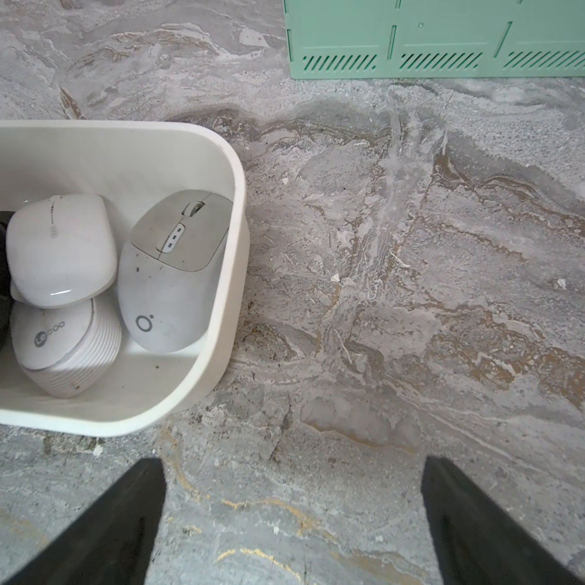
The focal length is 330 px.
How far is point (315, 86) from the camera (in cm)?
28.9
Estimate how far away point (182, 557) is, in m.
0.182
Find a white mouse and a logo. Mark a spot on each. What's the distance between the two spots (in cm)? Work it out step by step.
White mouse: pixel (173, 250), depth ≈ 20.2 cm
Logo: pixel (43, 334), depth ≈ 19.9 cm
Offset across the image ≈ 9.1 cm
Depth offset = 20.2 − 19.9 = 0.3 cm
Total distance = √(offset across the image² + depth offset²) = √(9.1² + 0.3²) = 9.1 cm
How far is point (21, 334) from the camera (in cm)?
20.4
